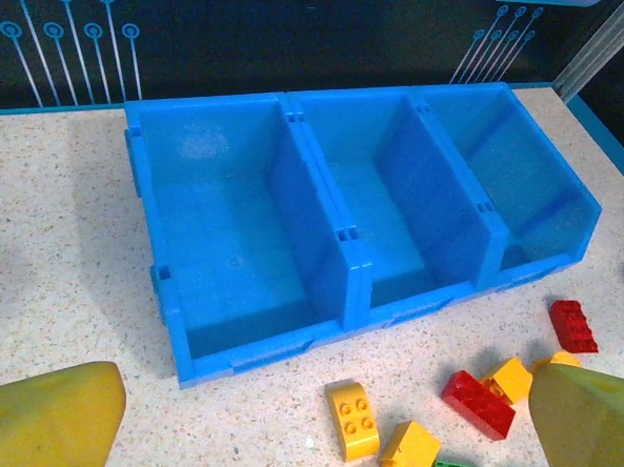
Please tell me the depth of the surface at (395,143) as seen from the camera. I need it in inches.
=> about 19.6in
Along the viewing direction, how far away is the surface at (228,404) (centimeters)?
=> about 35.9cm
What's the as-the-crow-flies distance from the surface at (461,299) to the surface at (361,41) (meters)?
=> about 0.380m
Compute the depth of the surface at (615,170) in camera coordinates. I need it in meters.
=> about 0.678m
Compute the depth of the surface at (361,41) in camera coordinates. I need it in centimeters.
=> about 57.0cm
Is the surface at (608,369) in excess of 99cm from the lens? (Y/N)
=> N
